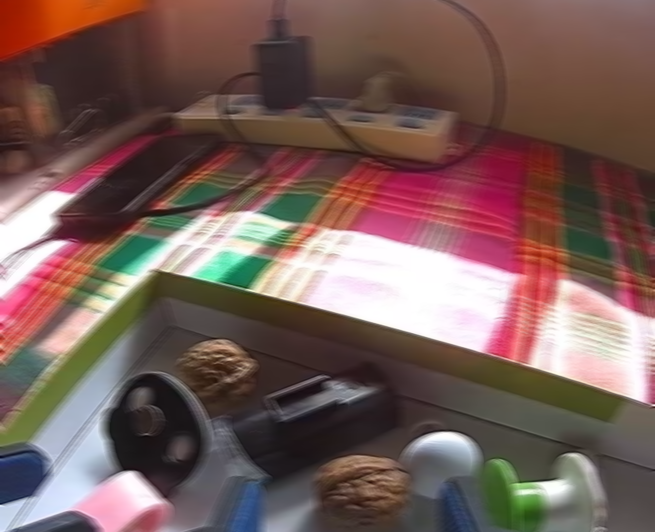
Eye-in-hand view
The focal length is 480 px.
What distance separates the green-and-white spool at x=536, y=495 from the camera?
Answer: 5 in
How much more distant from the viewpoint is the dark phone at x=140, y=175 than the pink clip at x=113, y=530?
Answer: 9 in
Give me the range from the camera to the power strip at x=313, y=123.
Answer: 16 in
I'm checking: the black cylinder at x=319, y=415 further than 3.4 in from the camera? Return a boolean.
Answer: true
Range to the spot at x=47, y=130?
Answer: 18 in
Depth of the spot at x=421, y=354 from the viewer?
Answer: 7 in
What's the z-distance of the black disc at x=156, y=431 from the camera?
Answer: 6 in
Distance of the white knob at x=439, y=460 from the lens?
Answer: 6 in
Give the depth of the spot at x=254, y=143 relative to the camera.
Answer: 17 in
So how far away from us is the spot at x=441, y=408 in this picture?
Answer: 7 in
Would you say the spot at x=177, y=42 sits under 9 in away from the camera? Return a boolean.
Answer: false
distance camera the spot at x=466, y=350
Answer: 6 in
